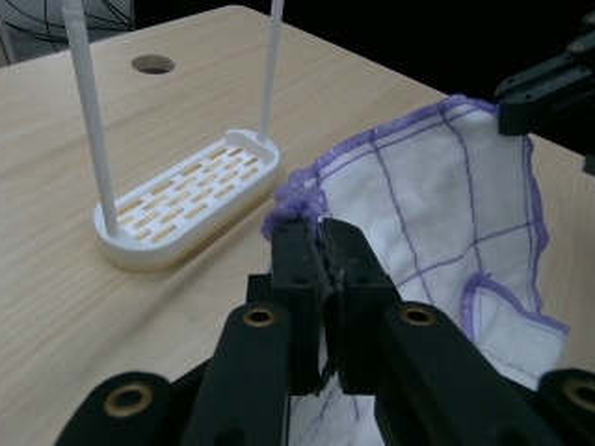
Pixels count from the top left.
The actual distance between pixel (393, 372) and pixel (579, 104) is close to 197 mm.
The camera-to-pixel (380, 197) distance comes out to 212 mm.
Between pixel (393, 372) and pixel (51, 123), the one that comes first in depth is pixel (393, 372).
